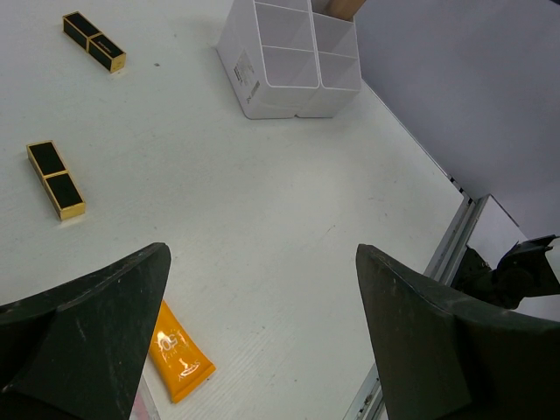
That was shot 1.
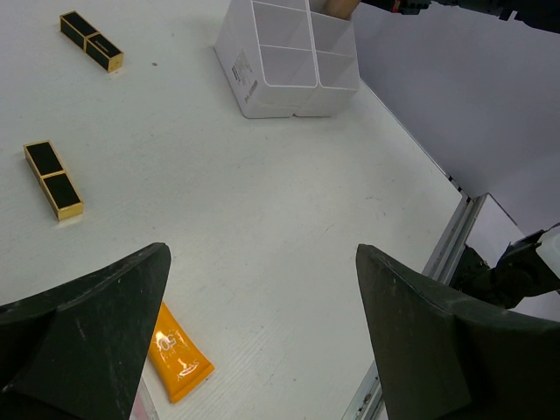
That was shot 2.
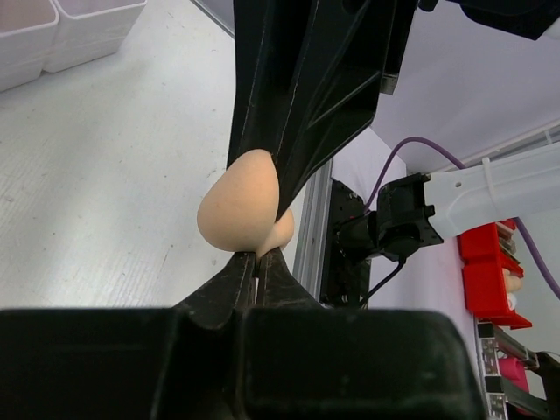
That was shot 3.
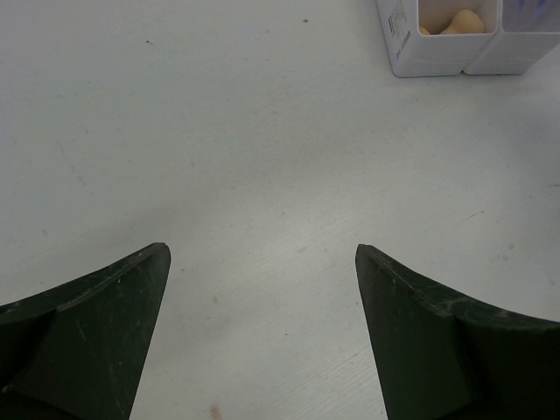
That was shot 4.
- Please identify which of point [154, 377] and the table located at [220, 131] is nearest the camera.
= point [154, 377]
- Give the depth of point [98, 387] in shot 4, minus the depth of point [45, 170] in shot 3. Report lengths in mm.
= -185
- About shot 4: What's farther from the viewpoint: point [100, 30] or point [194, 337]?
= point [100, 30]
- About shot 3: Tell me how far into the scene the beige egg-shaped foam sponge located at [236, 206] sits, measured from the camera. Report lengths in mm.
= 112
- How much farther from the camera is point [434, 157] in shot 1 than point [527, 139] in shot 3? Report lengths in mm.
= 142
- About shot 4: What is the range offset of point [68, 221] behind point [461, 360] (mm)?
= 292
